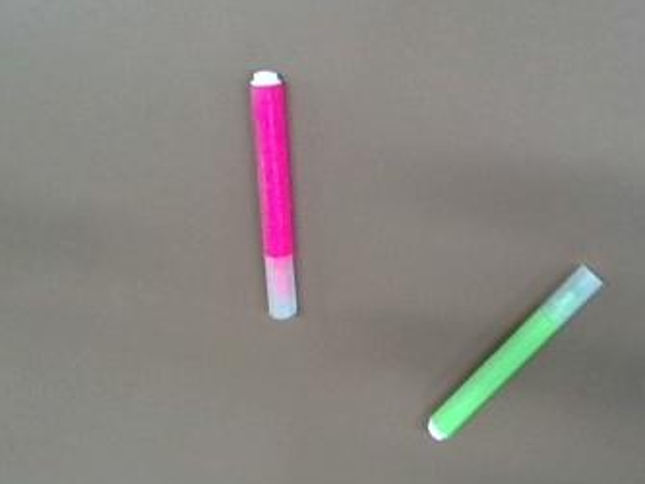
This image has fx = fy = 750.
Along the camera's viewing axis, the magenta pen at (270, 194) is 39.8 cm out.
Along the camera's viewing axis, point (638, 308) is 41.2 cm out.
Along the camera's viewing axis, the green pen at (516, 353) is 41.5 cm out.
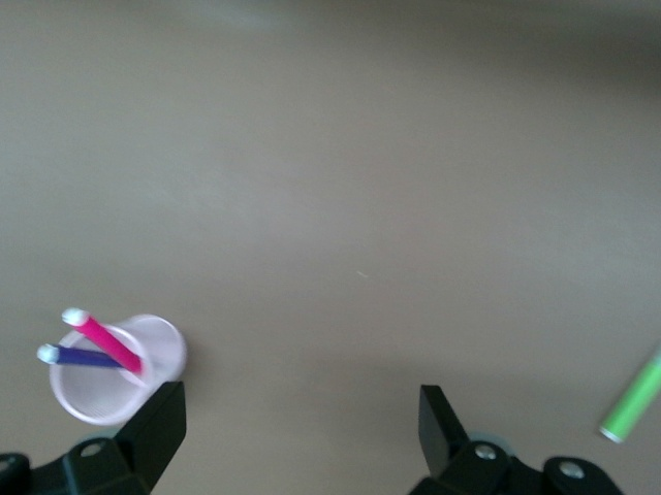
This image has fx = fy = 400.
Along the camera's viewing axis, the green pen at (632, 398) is 44.5 cm out.
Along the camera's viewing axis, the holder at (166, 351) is 44.4 cm out.
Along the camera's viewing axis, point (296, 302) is 46.1 cm out.
